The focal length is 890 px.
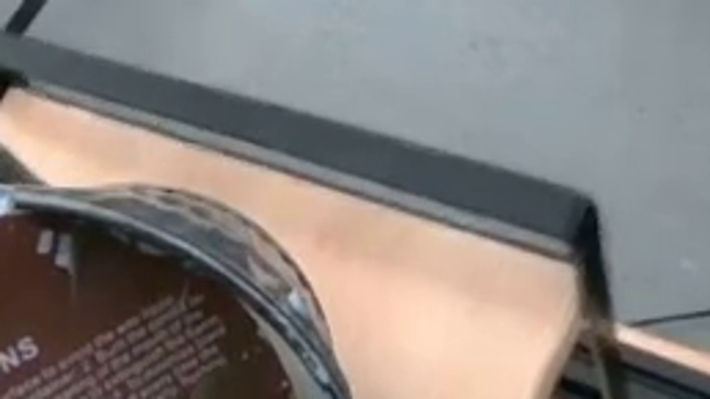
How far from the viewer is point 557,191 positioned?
175 millimetres

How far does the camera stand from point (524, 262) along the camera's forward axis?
20.4 cm

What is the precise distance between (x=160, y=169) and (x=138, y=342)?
14.6 centimetres

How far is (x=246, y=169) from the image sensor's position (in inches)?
9.51

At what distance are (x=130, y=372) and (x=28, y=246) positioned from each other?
0.068ft

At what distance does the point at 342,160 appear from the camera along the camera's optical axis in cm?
19.6

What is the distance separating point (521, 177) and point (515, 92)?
51.64 inches

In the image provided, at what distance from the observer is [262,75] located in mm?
1628

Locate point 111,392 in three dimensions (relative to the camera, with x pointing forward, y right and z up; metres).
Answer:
(0.109, -0.031, -0.025)

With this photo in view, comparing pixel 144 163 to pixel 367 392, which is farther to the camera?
pixel 144 163

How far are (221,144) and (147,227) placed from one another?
116 mm

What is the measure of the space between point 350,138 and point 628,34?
1.346m

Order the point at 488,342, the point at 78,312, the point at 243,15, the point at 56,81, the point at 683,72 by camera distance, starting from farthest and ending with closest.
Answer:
the point at 243,15
the point at 683,72
the point at 56,81
the point at 488,342
the point at 78,312

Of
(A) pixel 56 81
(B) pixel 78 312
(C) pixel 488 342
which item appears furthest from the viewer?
(A) pixel 56 81

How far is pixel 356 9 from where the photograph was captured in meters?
1.635

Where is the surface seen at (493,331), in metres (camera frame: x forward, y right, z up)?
(0.198, 0.030, -0.030)

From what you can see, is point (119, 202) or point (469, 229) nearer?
point (119, 202)

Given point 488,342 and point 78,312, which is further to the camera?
point 488,342

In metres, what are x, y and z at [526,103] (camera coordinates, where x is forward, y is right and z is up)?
(1.447, 0.264, 0.147)

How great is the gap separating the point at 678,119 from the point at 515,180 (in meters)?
1.261

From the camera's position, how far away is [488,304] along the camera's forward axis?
20.2 centimetres

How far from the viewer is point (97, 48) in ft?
5.866

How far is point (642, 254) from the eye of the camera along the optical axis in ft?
4.171
